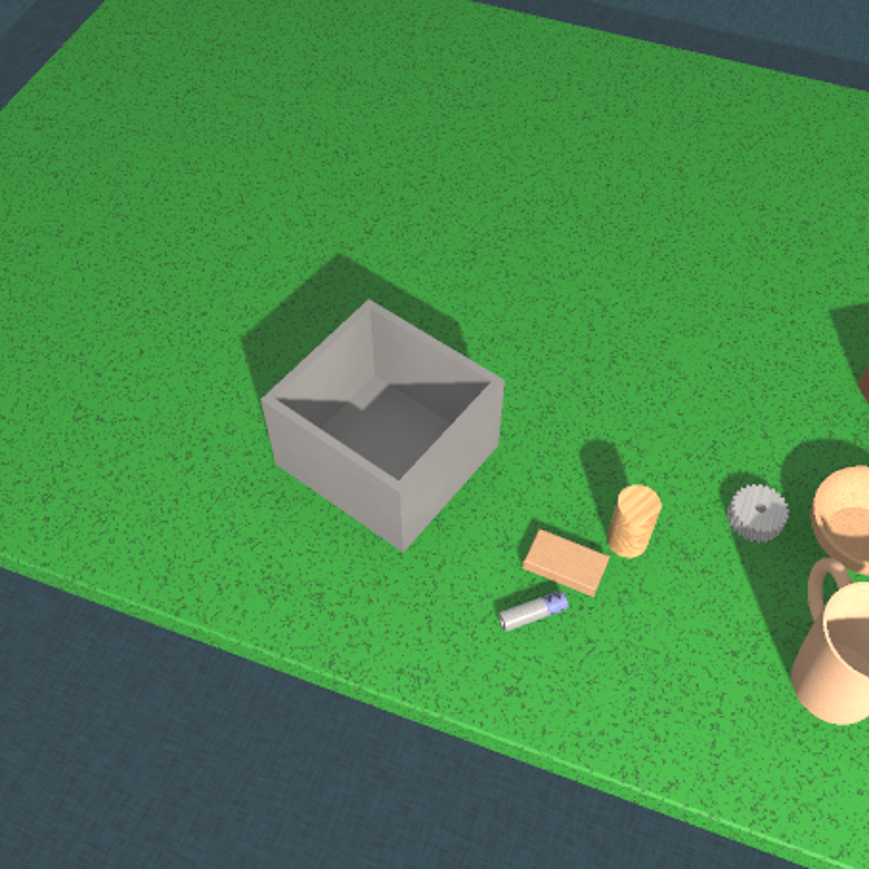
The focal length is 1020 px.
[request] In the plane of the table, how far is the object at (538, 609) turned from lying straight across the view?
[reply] Roughly 22°
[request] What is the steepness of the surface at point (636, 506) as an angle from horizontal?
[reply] Roughly 0°
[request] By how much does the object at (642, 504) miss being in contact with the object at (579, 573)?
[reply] Roughly 1.2 centimeters
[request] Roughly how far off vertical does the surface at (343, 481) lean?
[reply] Roughly 0°
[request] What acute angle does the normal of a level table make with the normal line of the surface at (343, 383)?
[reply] Roughly 90°
